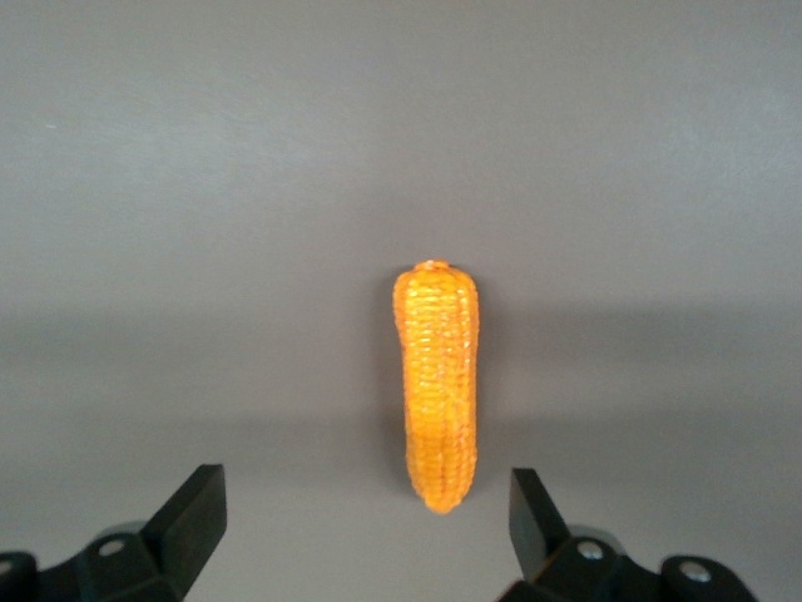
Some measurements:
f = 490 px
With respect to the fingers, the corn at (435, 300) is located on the right.
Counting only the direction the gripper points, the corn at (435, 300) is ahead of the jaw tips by 7 centimeters.
